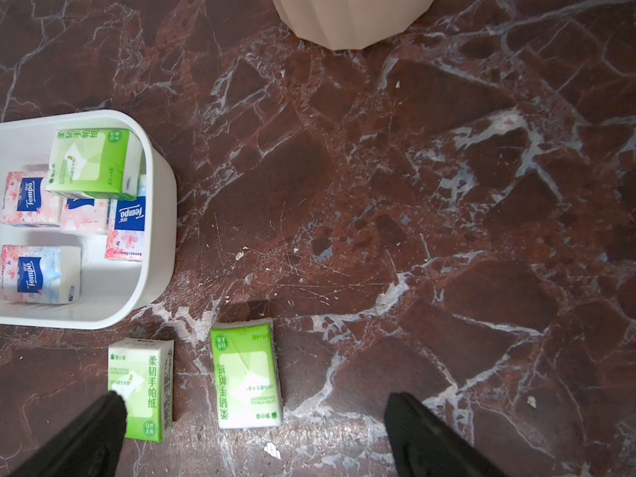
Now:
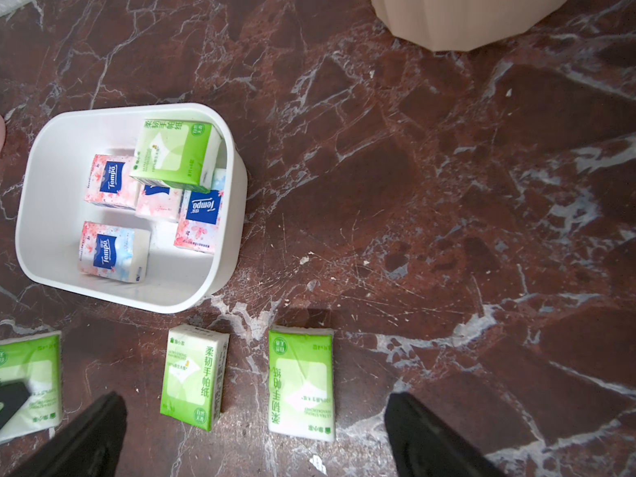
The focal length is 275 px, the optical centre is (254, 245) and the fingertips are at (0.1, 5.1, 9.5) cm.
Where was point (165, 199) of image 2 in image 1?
[91, 211]
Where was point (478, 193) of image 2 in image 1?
[383, 175]
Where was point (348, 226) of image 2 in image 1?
[276, 218]
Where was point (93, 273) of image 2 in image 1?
[19, 299]
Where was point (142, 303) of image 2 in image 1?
[71, 322]
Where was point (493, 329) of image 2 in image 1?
[407, 294]
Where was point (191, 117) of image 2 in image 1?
[106, 124]
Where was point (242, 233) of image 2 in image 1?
[176, 237]
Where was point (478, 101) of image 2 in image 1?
[374, 93]
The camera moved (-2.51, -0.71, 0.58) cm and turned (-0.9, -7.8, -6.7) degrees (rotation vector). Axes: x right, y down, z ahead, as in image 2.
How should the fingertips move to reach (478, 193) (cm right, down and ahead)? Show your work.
In image 1: (383, 175)
Lens distortion: small
With the camera's turn undone = (383, 175) rotated by (0.9, 7.8, 6.7) degrees = (441, 184)
Parallax in x = 441 − 478 = -37 px
Pixels from centre = 441 − 254 = 187 px
Depth = (focal length × move right − pixels from centre × move ahead) / parallax = (275 × (-2.51) − 187 × 0.58) / (-37) = (-690.25 − 108.46) / (-37) = -798.71 / (-37) = 21.6 cm
Right of the camera ≈ 17.6 cm
Down from the camera ≈ -3.8 cm
Offset = (right, down, depth) − fingertips = (17.6, -3.8, 21.6) − (0.1, 5.1, 9.5) = (17.5, -8.9, 12.1) cm
Would the fingertips close on that exact spot? no
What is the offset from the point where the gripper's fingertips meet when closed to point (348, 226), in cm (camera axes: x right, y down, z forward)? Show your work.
In image 1: (276, 218)
Lens distortion: small
With the camera's turn undone = (276, 218) rotated by (0.9, 7.8, 6.7) degrees = (318, 218)
Parallax in x = 318 − 348 = -30 px
Pixels from centre = 318 − 254 = 64 px
Depth = (focal length × move right − pixels from centre × move ahead) / parallax = (275 × (-2.51) − 64 × 0.58) / (-30) = (-690.25 − 37.12) / (-30) = -727.37 / (-30) = 24.2 cm
Right of the camera ≈ 8.2 cm
Down from the camera ≈ -1.5 cm
Offset = (right, down, depth) − fingertips = (8.2, -1.5, 24.2) − (0.1, 5.1, 9.5) = (8.1, -6.6, 14.7) cm
Would the fingertips close on that exact spot? no
